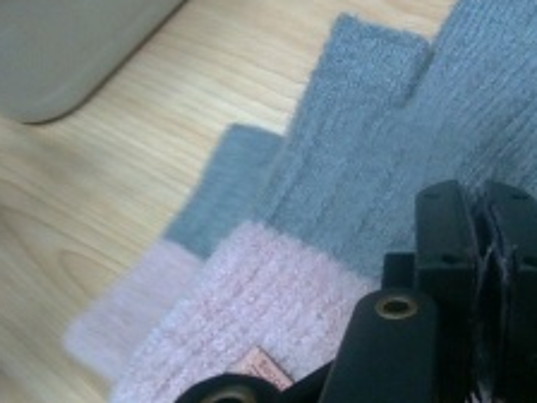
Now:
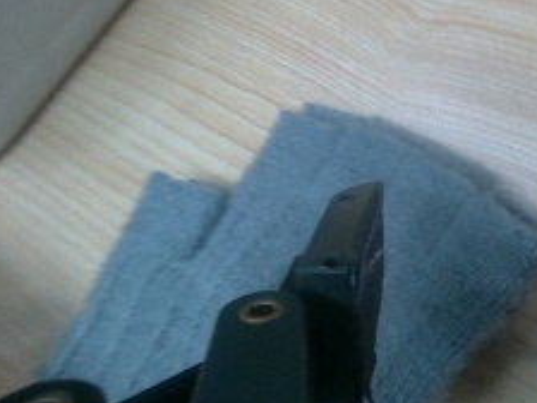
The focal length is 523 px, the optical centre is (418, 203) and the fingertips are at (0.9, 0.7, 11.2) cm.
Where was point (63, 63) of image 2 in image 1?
[129, 46]
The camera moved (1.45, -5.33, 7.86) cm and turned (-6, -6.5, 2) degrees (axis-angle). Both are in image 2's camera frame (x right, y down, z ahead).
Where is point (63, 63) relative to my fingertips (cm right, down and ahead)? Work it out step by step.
Same point in image 1: (129, 46)
Lens distortion: small
With the camera's turn undone = (129, 46) rotated by (6, 6.5, -2) degrees = (188, 4)
Disparity in x = 188 - 63 = 125 px
Pixels from centre = 188 - 418 = -230 px
Depth = (focal length * move right - pixels from centre * move ahead) / disparity = (523 * 1.45 - (-230) * 7.86) / 125 = (758.35 - (-1807.8)) / 125 = 2566.15 / 125 = 20.5 cm
Right of the camera = (x - centre x) * depth / focal length = (63 - 418) * 20.5 / 523 = -13.9 cm
Down from the camera = (y - centre y) * depth / focal length = (63 - 203) * 20.5 / 523 = -5.5 cm
From the fingertips = (right, down, depth) - fingertips = (-13.9, -5.5, 20.5) - (0.9, 0.7, 11.2) = (-14.8, -6.2, 9.3) cm
Between the fingers? no
